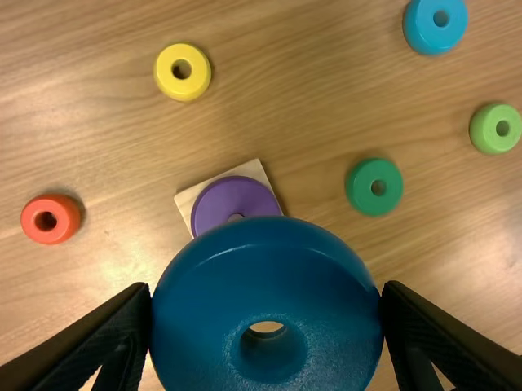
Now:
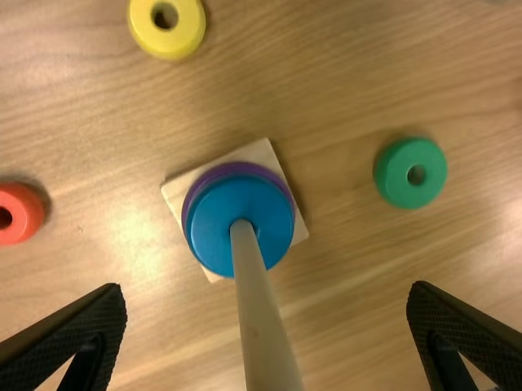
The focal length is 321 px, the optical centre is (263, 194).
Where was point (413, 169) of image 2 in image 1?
[376, 182]
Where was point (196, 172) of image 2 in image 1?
[202, 185]
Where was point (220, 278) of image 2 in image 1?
hidden
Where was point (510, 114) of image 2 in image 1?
[451, 140]
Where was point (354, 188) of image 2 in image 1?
[330, 200]
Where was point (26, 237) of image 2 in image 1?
[65, 238]
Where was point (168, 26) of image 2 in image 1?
[183, 76]
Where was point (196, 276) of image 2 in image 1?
hidden
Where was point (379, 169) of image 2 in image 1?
[348, 183]
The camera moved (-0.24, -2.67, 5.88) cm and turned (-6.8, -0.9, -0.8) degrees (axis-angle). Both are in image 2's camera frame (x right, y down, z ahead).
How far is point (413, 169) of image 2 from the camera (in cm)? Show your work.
In image 1: (376, 182)
Lens distortion: small
Corrected for the turn = (376, 182) rotated by (6.8, 0.9, 0.8) degrees = (383, 145)
Shift in x = 383 − 413 = -30 px
Pixels from centre = 383 − 263 = 120 px
Depth = (focal length × move right − pixels from centre × move ahead) ÷ shift = (321 × (-0.24) − 120 × 5.88) ÷ (-30) = (-77.04 − 705.6) ÷ (-30) = -782.64 ÷ (-30) = 26.1 cm
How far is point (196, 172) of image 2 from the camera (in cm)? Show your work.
In image 1: (202, 185)
Lens distortion: small
Corrected for the turn = (202, 185) rotated by (6.8, 0.9, 0.8) degrees = (207, 146)
Shift in y = 146 − 172 = -26 px
Pixels from centre = 146 − 194 = -48 px
Depth = (focal length × move down − pixels from centre × move ahead) ÷ shift = (321 × (-2.67) − (-48) × 5.88) ÷ (-26) = (-857.07 − (-282.24)) ÷ (-26) = -574.83 ÷ (-26) = 22.1 cm
